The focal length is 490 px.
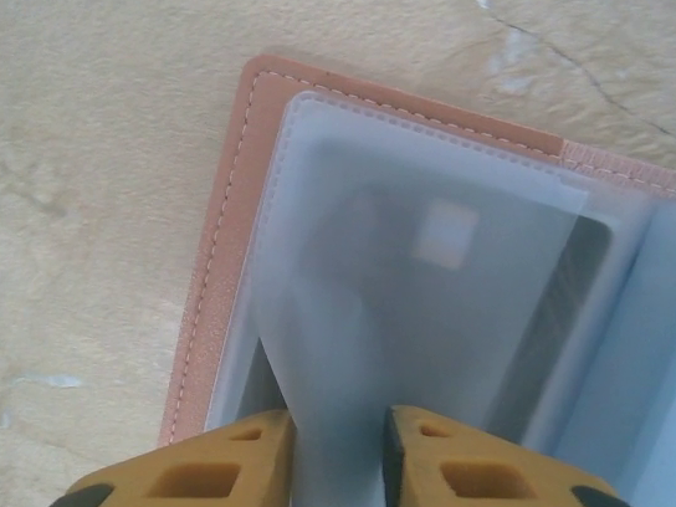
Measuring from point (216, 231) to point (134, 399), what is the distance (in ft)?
0.15

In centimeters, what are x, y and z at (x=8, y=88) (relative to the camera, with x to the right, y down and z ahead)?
(-6.9, -3.4, 10.2)

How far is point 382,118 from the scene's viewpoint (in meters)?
0.09

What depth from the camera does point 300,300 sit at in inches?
3.73

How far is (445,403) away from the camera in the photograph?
9.9 cm

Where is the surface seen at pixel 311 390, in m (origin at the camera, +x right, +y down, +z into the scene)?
(-0.005, 0.026, 0.094)

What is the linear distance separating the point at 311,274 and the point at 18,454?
0.297ft

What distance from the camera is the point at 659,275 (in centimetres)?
8.6

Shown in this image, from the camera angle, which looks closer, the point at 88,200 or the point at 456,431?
the point at 456,431

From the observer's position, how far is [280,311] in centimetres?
9.5

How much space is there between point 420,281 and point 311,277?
2.1 cm

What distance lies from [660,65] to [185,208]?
0.09m

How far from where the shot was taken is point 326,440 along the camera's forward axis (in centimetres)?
9.5

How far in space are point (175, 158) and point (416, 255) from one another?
5.2 cm

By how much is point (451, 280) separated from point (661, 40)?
5.4 centimetres

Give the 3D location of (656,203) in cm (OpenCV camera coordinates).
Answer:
(5.6, -0.9, 8.5)

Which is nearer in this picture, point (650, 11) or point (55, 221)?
point (650, 11)

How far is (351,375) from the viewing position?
96 millimetres

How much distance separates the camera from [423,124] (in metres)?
0.09

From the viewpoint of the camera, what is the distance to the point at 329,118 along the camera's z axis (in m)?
0.09
